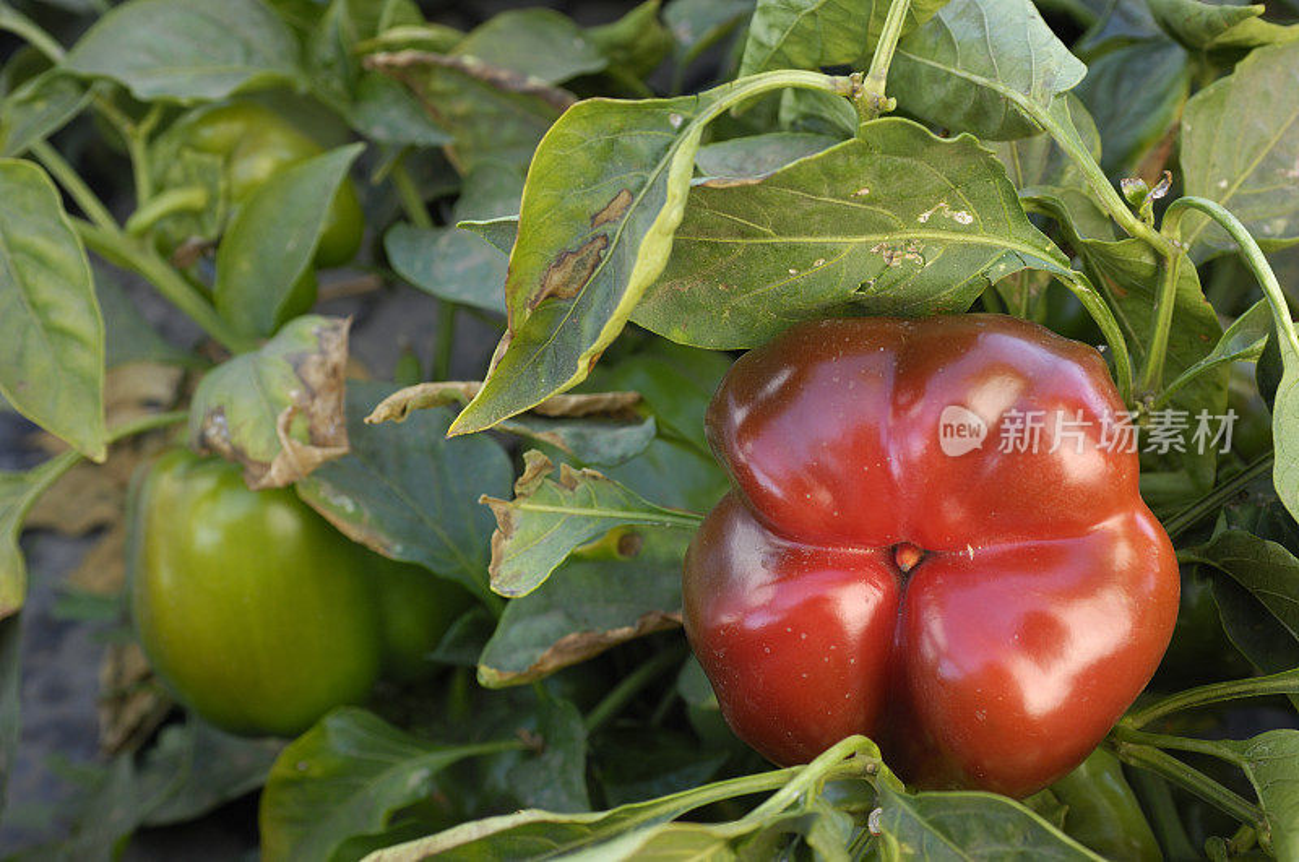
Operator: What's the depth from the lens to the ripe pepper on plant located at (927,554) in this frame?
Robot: 299 mm
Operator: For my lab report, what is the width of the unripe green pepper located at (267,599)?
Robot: 78 mm
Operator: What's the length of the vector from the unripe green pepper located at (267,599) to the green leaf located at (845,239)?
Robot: 183 mm
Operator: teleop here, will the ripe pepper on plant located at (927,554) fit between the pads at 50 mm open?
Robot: no
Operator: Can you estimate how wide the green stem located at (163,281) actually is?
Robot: 7 mm
